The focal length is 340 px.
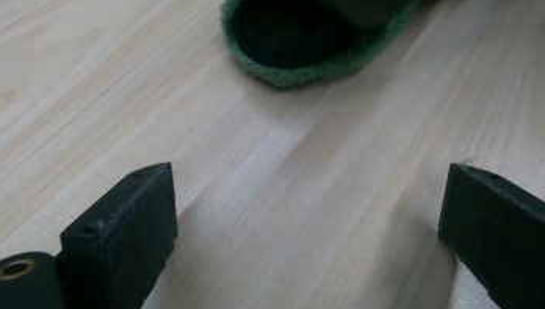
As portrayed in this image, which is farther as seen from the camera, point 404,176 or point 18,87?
point 18,87

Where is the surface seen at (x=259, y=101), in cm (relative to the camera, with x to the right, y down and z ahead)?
(-0.5, -2.0, 12.8)

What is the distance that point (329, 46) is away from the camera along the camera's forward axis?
121 mm

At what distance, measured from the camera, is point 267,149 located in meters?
0.118

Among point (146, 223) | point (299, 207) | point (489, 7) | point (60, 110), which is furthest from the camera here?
point (489, 7)

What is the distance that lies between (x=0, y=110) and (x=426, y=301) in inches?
6.25

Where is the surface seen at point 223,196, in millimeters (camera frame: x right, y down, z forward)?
(-16, 14, 109)

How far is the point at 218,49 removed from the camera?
14.1cm

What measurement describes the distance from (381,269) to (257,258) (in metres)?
0.036

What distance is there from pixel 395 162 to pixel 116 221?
0.288ft

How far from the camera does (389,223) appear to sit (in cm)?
10.4

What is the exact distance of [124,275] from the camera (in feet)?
0.204

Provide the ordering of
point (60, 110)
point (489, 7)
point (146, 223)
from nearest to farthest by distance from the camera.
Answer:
point (146, 223) < point (60, 110) < point (489, 7)

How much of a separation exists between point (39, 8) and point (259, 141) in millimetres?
122

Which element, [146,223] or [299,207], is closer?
[146,223]

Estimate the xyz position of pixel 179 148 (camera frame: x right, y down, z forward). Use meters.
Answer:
(-0.032, -0.002, 0.119)

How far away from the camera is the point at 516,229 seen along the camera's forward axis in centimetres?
6.5

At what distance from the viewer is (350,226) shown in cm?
10.4

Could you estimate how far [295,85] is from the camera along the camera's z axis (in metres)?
0.131

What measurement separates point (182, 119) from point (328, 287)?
76mm

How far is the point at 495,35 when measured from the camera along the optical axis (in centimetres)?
14.3

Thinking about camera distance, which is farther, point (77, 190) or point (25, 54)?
point (25, 54)

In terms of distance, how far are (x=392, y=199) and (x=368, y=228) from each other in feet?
0.041
